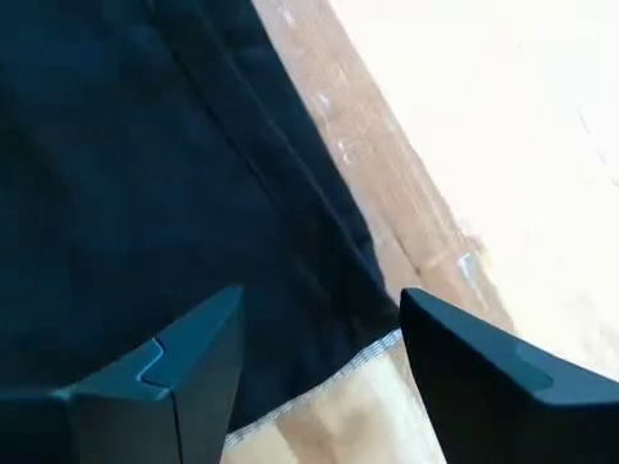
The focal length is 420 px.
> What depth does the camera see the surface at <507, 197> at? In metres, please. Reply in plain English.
The distance from the camera to the surface at <507, 197> is 0.151 metres.
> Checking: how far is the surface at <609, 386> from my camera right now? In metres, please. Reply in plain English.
From where the picture was taken, the surface at <609, 386> is about 0.063 metres away.
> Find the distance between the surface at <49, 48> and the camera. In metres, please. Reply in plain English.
From the viewpoint of this photo, the surface at <49, 48> is 0.123 metres away.
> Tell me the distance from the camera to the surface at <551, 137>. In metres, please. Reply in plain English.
The camera is separated from the surface at <551, 137> by 0.154 metres.
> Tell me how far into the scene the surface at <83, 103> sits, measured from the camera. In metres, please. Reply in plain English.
Seen from the camera, the surface at <83, 103> lies at a depth of 0.126 metres.
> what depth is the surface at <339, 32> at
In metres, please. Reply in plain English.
The surface at <339, 32> has a depth from the camera of 0.139 metres.
